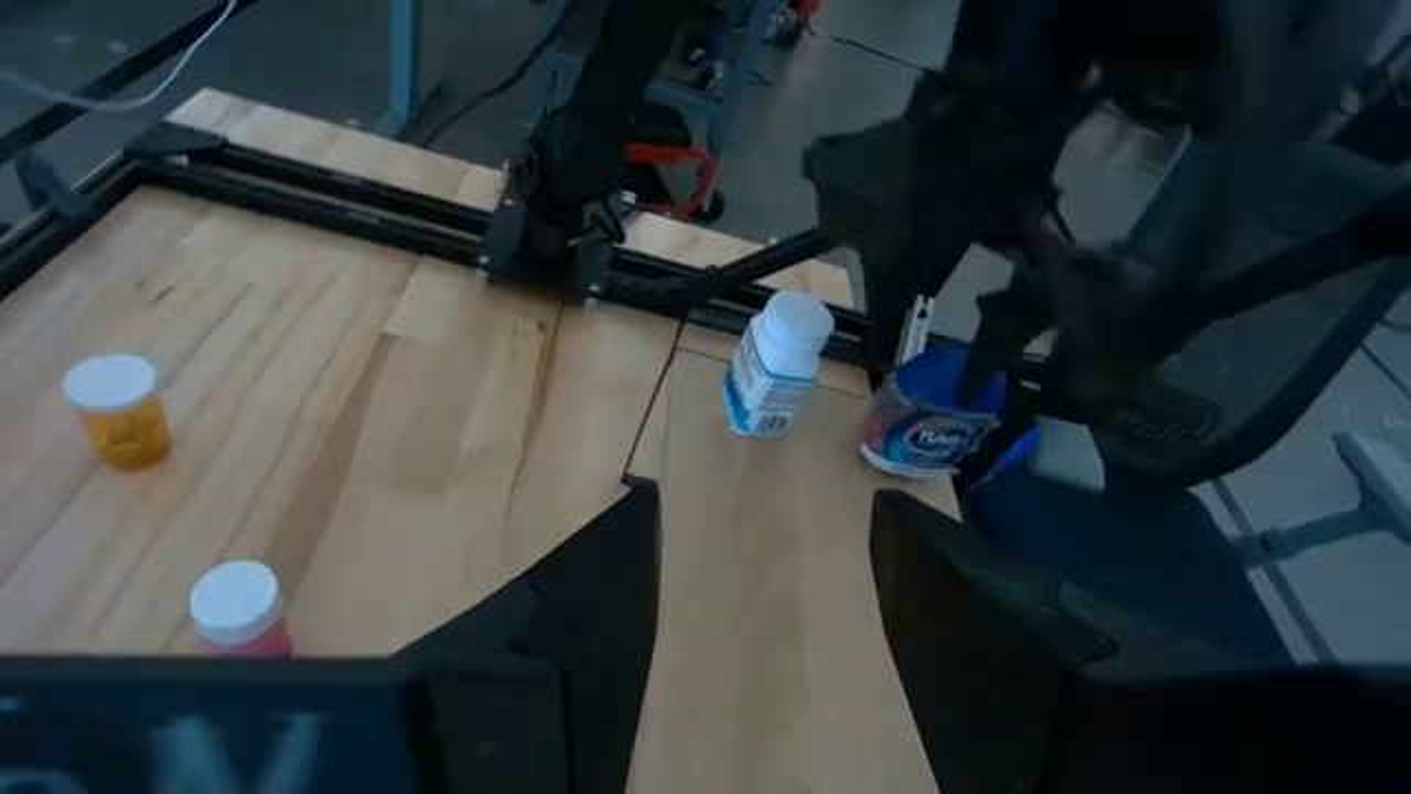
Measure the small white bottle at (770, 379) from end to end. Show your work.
Real size ~ 9.2 cm
Edge pixels: (750, 435), (801, 294)
Size in the image = sqrt((801 - 750)**2 + (435 - 294)**2) = 150 px
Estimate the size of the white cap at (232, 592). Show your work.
Real size ~ 4.1 cm
Edge pixels: (224, 566), (248, 639)
Size in the image = sqrt((248 - 224)**2 + (639 - 566)**2) = 77 px
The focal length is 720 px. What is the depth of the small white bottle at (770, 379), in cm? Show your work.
Depth = focal length * real size / size in the image = 720 * 9.2 / 150 = 44.2 cm
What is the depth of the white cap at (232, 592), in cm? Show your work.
Depth = focal length * real size / size in the image = 720 * 4.1 / 77 = 38.3 cm
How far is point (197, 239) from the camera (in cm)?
62.8
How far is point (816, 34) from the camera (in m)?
4.397
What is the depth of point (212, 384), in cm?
53.1
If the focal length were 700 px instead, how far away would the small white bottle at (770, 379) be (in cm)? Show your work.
Depth = focal length * real size / size in the image = 700 * 9.2 / 150 = 42.9 cm
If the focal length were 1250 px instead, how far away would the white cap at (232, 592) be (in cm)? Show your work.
Depth = focal length * real size / size in the image = 1250 * 4.1 / 77 = 66.6 cm
